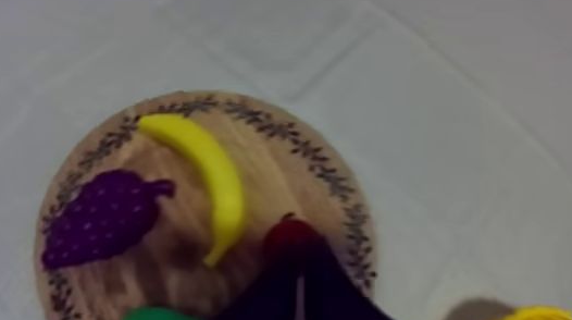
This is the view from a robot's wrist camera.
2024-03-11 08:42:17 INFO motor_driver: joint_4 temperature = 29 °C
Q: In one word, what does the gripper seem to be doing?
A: Grasping
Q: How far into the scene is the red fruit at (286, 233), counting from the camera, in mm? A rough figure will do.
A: I'd say 324 millimeters.
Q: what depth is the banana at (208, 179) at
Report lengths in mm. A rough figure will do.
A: 347 millimeters or so.
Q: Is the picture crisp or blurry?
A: It is somewhat blurry, with soft edges and little fine detail.
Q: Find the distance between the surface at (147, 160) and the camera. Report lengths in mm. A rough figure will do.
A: The surface at (147, 160) sits about 375 millimeters away.
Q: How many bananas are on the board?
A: Just one
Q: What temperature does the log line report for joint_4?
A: The log reports a joint_4 temperature of 29 °C.
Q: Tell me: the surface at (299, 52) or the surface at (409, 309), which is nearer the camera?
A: The surface at (409, 309), it seems.
